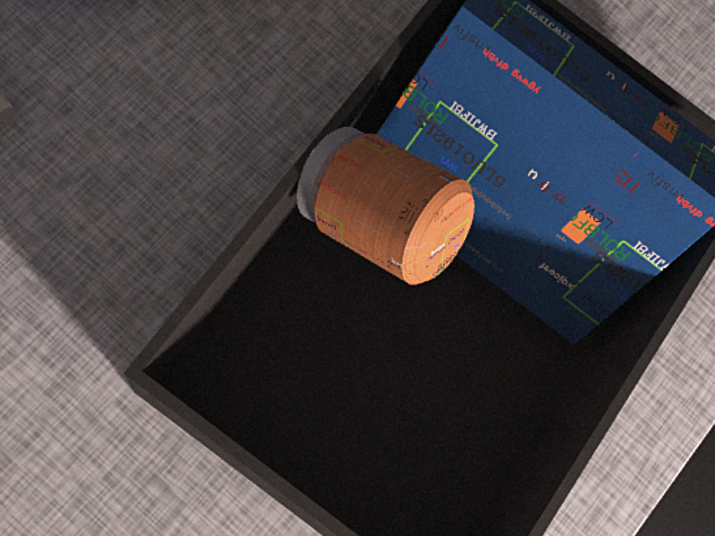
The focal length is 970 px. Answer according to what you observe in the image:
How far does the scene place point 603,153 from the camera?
61.3 cm

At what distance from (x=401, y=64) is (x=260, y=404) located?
0.885 feet

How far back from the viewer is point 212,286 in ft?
1.977

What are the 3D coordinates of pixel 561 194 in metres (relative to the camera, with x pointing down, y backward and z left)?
(-0.049, -0.644, -0.136)

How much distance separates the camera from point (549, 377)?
73.6 centimetres

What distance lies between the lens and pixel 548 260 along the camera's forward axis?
26.81 inches

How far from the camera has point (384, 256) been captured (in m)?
0.591

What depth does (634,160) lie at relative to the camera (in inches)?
23.88

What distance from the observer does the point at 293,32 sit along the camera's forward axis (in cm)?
76.6

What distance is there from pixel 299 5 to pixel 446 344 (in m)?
0.293

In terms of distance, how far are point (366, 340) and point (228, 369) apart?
4.08 inches

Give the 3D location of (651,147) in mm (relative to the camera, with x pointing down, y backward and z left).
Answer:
(-75, -600, -183)

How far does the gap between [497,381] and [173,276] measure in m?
0.253

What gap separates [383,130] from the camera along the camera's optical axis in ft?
2.223

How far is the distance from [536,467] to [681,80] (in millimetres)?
364

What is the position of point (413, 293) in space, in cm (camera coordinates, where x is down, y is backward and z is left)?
(1.9, -73.2, -4.2)

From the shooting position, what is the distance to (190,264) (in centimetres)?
71.1
